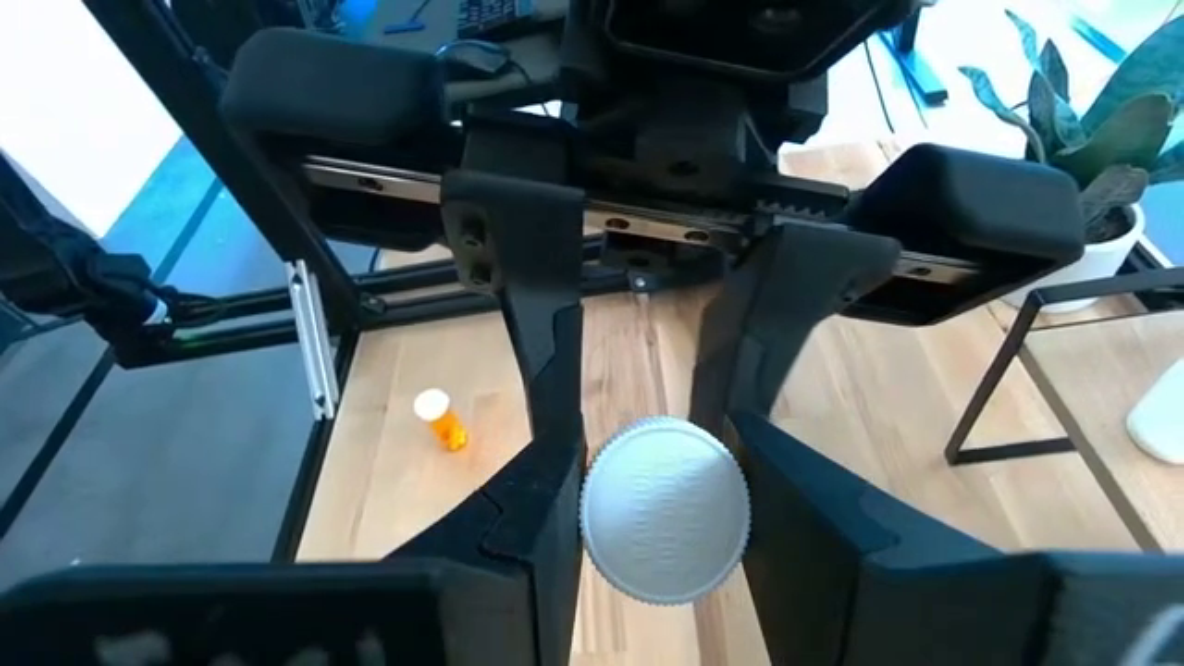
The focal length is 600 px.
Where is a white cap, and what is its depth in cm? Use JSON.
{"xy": [663, 500], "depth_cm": 8.8}
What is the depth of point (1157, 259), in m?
0.50
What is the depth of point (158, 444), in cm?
166.8
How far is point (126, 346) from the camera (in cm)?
64.1
